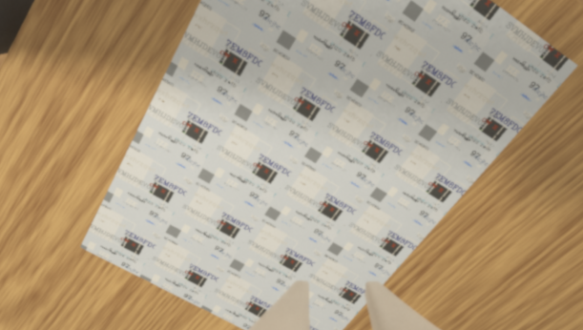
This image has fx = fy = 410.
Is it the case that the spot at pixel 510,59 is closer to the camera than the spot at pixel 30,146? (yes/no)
yes

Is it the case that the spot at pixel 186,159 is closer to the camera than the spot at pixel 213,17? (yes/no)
no

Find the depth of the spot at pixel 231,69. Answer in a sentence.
From the viewpoint of this photo, the spot at pixel 231,69 is 10.2 in away.

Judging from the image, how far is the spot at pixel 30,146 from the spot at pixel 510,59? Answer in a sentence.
The 3D distance between the spot at pixel 30,146 and the spot at pixel 510,59 comes to 12.6 in.

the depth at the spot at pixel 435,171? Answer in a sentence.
The z-distance from the camera to the spot at pixel 435,171 is 10.8 in.

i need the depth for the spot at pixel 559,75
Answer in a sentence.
The spot at pixel 559,75 has a depth from the camera of 9.6 in.

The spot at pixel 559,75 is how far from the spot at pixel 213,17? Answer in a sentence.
Taking depth into account, the spot at pixel 213,17 and the spot at pixel 559,75 are 8.4 in apart.

